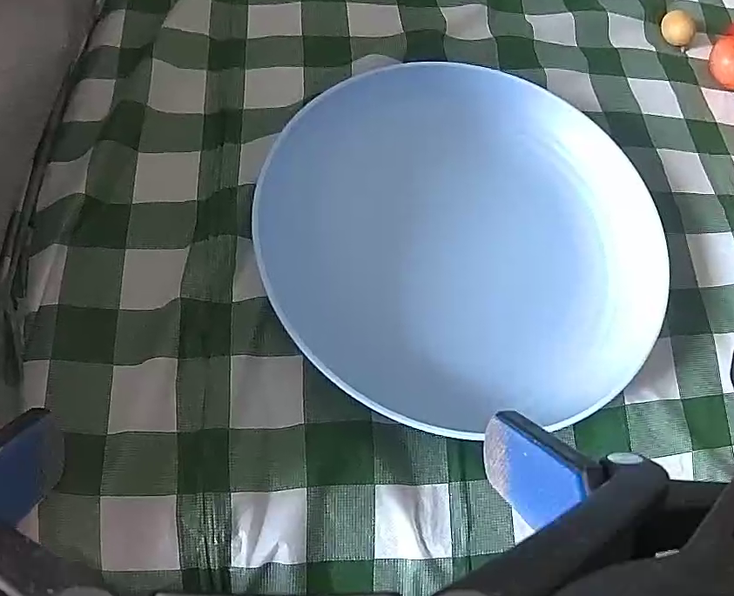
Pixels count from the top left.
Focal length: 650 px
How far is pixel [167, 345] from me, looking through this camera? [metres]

0.266 m.

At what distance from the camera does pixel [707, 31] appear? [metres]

0.400 m.

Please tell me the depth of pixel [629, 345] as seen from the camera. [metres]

0.274 m.

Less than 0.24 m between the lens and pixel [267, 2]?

No.

